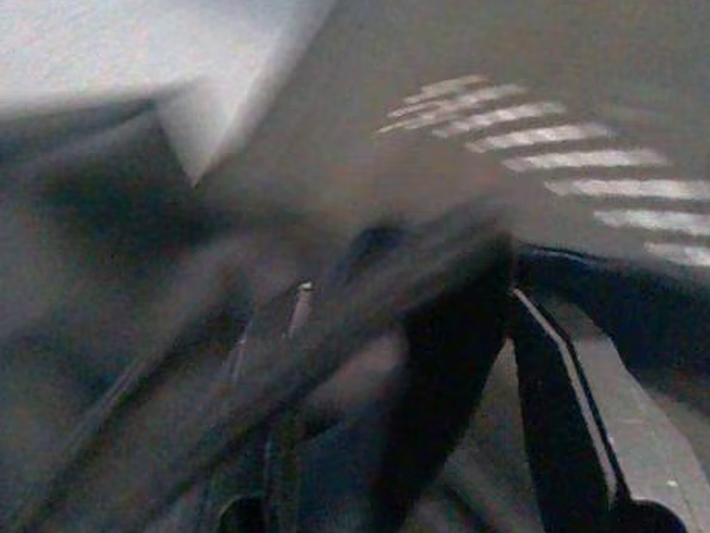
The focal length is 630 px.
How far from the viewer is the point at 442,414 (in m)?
0.114

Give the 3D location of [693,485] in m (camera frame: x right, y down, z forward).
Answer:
(0.036, 0.023, 0.069)

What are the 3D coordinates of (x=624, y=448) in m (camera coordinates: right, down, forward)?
(0.030, 0.020, 0.071)

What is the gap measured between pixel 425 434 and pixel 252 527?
51mm

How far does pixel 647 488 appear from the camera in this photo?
0.223 ft

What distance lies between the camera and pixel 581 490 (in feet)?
0.249

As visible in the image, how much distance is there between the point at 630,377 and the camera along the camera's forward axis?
0.080 metres

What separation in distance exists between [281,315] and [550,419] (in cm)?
3.9

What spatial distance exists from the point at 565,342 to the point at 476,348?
0.025 m

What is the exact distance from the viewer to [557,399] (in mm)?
83

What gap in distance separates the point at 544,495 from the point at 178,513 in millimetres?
48

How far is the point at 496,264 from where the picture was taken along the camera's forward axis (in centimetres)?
10.0

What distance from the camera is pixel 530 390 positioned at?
3.62 inches

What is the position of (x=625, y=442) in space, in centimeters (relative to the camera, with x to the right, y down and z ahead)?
(3.0, 2.0, 7.2)

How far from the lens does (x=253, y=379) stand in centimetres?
8.2

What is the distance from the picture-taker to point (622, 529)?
71 mm
